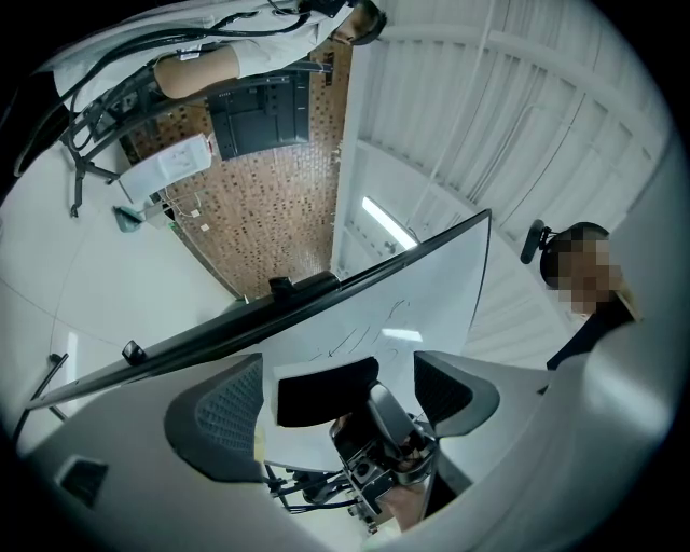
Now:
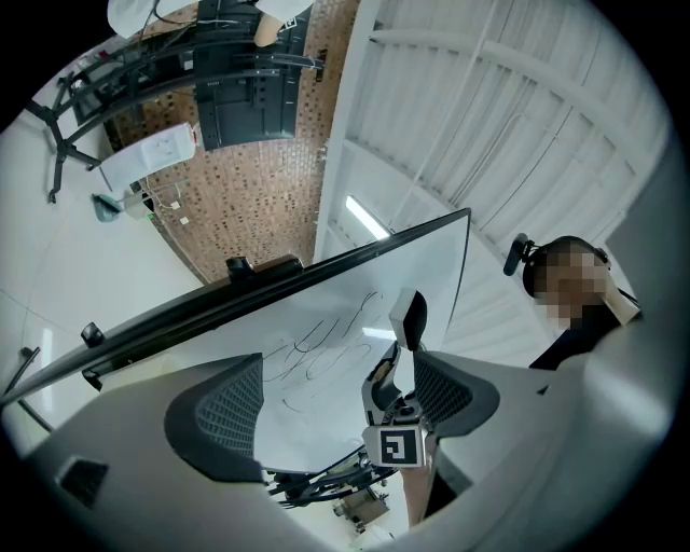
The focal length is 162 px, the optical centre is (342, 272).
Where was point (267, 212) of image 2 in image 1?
[285, 216]
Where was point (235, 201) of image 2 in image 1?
[253, 206]
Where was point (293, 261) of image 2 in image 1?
[331, 278]
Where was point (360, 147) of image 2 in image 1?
[374, 147]
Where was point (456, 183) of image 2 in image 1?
[474, 179]
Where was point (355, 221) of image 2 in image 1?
[372, 221]
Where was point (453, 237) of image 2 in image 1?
[475, 240]
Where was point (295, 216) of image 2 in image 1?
[312, 218]
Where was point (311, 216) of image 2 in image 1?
[327, 218]
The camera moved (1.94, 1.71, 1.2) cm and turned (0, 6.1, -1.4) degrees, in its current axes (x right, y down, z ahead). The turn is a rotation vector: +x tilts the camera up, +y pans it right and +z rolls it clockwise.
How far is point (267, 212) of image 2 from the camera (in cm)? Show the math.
Match in image 1: (285, 216)
Lens distortion: small
Without the rotation = (285, 216) rotated by (0, -6.1, 1.4) degrees = (266, 212)
Disparity in x = 266 - 267 = -1 px, too small to triangulate
Depth: about 226.8 cm
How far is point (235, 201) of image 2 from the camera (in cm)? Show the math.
Match in image 1: (253, 206)
Lens distortion: too large to triangulate
Depth: about 181.9 cm
